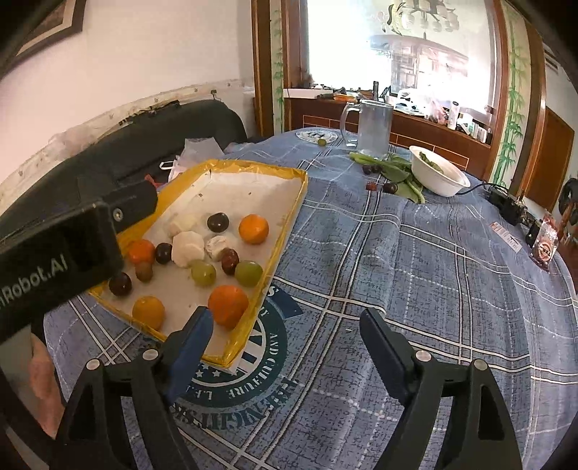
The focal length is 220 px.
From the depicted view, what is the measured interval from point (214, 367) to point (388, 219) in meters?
0.262

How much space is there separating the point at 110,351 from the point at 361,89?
1.473 metres

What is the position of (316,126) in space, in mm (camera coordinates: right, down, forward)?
(181, -708, 1132)

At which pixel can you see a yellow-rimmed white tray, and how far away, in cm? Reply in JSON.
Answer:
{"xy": [289, 221], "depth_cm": 23.4}

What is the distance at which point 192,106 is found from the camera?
0.968m

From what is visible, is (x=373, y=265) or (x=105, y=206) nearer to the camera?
(x=105, y=206)

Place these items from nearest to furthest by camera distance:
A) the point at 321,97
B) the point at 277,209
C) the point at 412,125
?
1. the point at 277,209
2. the point at 412,125
3. the point at 321,97

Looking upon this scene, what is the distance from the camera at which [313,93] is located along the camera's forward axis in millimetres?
987

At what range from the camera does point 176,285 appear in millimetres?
208

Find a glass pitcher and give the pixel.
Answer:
(374, 128)

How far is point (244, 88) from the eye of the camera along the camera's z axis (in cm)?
134.7

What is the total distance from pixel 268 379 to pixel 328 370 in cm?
4.5

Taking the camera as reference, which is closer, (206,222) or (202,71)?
(206,222)

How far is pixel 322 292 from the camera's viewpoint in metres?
0.204

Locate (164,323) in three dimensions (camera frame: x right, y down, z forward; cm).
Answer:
(-11.2, 6.8, 17.5)

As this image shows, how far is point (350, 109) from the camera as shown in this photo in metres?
0.409

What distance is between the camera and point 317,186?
0.349m

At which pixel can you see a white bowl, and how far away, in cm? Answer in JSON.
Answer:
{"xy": [439, 175], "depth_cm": 30.7}

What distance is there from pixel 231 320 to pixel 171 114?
119.0cm

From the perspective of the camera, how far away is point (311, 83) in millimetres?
1100
